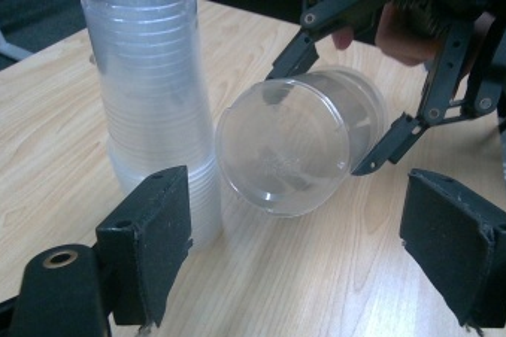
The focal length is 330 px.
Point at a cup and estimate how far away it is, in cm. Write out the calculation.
Pixel: (300, 127)
Opposite edges: (249, 89), (346, 175)
Size in the image = √((346 - 249)² + (175 - 89)²) = 130 px
Real size ≈ 4.6 cm
Depth = focal length × real size / size in the image = 330 × 4.6 / 130 = 11.7 cm
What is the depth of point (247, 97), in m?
0.117
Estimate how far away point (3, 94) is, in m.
0.372
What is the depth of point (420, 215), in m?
0.092
